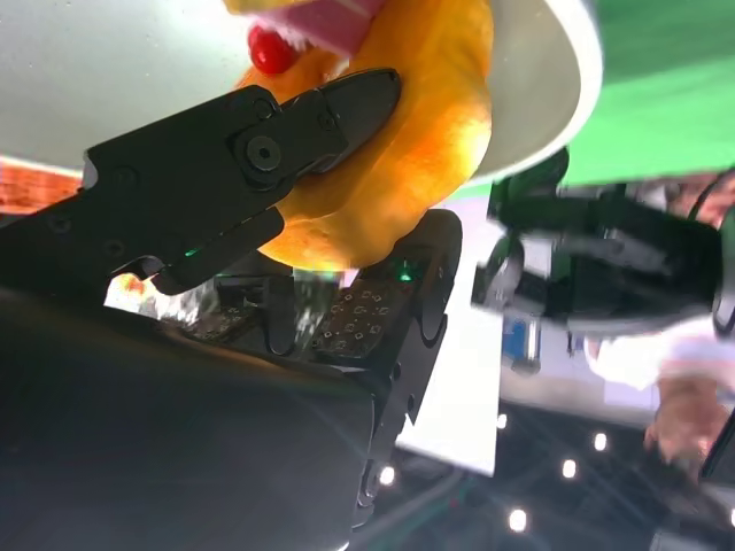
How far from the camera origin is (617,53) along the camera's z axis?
0.783ft

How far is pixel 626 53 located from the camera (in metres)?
0.238

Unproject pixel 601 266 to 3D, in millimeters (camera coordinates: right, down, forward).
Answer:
(150, -5, 291)

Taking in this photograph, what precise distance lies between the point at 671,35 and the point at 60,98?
299 millimetres

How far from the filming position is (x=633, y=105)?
30.7 cm

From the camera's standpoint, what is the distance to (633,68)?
0.833ft

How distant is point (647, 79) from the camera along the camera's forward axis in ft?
0.874

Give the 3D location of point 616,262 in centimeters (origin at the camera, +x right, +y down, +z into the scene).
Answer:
(15.6, -0.8, 28.4)

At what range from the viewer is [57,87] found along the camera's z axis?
0.210m

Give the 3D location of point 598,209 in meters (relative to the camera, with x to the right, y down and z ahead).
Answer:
(0.138, -0.039, 0.270)

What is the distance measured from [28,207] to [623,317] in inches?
17.14

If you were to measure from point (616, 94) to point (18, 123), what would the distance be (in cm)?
33.4

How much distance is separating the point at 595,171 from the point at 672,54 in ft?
0.857

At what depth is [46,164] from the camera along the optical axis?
20.1cm

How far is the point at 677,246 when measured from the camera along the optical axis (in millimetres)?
279

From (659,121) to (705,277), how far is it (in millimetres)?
132

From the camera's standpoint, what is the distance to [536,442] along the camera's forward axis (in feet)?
13.055

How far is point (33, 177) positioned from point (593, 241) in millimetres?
401
